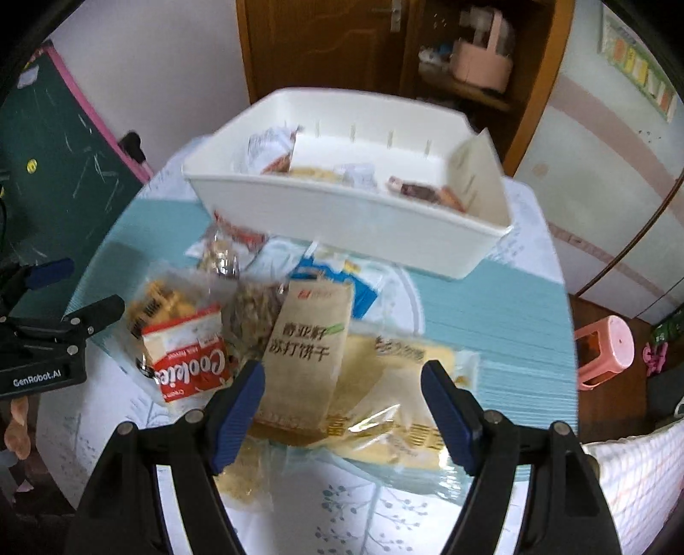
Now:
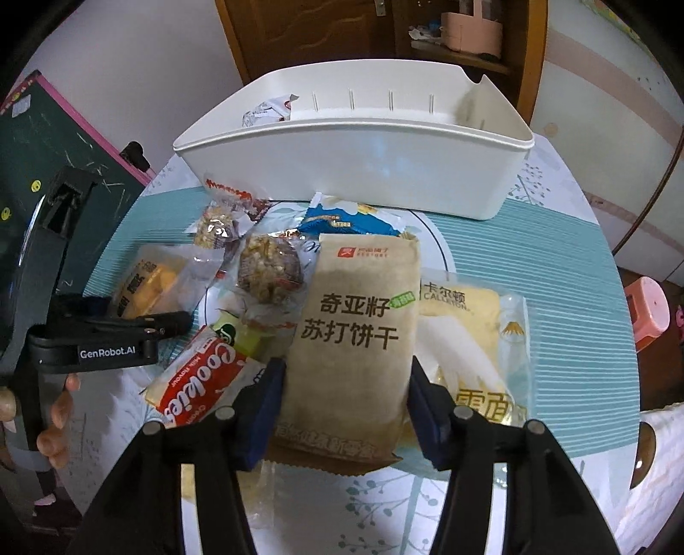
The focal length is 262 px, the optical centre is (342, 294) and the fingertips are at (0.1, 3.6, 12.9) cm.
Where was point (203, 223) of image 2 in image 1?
[208, 255]
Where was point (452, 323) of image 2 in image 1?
[412, 375]
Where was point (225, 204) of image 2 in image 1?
[227, 234]
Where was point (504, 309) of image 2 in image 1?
[455, 365]
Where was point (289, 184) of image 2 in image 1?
[286, 227]
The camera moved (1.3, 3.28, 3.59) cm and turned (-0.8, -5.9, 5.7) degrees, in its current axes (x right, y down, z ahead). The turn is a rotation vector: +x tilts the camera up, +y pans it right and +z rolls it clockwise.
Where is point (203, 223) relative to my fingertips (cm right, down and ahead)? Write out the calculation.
In image 1: (208, 255)
Lens distortion: too large to triangulate
Depth: about 19.2 cm
Right of the camera: about -11.7 cm
Down from the camera: about -5.9 cm
From the fingertips = (right, down, depth) - fingertips = (-11.7, -5.9, 19.2) - (0.1, 3.6, 12.9) = (-11.8, -9.5, 6.3) cm
Would closing now pinch that exact spot? no
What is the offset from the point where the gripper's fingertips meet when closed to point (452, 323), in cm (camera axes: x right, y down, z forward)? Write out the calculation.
In image 1: (412, 375)
Lens distortion: too large to triangulate
Depth: about 12.4 cm
Right of the camera: about 5.5 cm
Down from the camera: about 1.5 cm
From the fingertips = (right, down, depth) - fingertips = (5.5, 1.5, 12.4) - (0.1, 3.6, 12.9) = (5.4, -2.1, -0.5) cm
Would closing now pinch that exact spot? no
